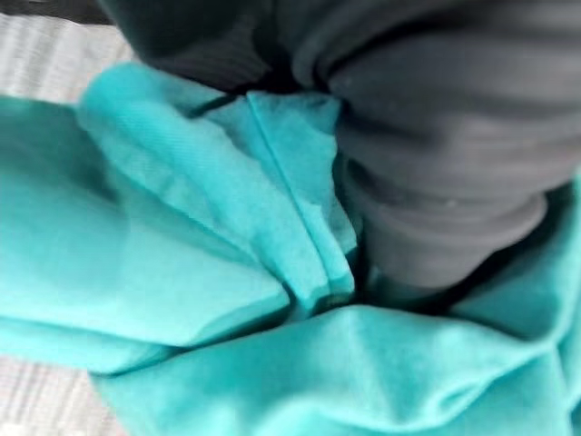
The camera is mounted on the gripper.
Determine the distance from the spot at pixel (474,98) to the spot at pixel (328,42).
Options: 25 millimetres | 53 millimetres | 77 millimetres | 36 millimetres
36 millimetres

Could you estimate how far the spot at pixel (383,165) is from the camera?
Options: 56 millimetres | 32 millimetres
56 millimetres

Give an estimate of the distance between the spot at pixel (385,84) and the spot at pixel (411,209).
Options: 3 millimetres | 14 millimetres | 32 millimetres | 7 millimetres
32 millimetres

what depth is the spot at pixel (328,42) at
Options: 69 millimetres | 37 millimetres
69 millimetres

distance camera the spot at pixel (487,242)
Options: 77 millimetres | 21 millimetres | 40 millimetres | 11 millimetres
77 millimetres

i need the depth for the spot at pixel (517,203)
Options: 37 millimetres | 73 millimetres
73 millimetres

